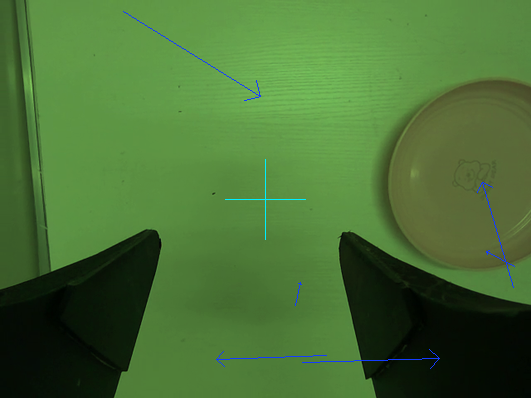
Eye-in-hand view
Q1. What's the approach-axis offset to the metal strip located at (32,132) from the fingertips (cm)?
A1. 20.5cm

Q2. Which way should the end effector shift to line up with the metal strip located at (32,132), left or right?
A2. Left

